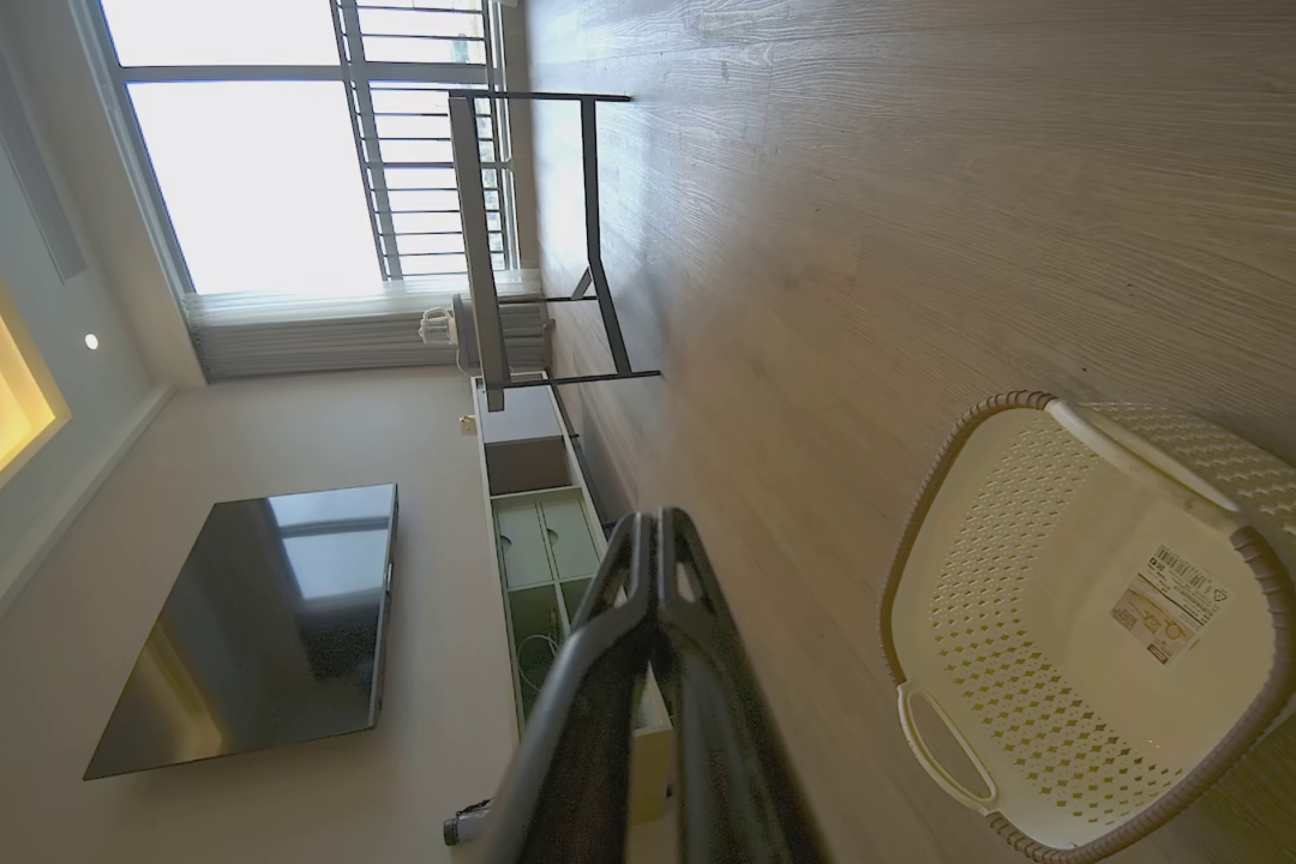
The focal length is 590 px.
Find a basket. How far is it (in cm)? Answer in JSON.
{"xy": [1139, 580], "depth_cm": 43.3}
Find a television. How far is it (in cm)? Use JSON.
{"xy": [253, 679], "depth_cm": 168.1}
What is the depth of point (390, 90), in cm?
310.6
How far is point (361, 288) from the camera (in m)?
3.51
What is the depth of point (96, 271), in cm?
274.1
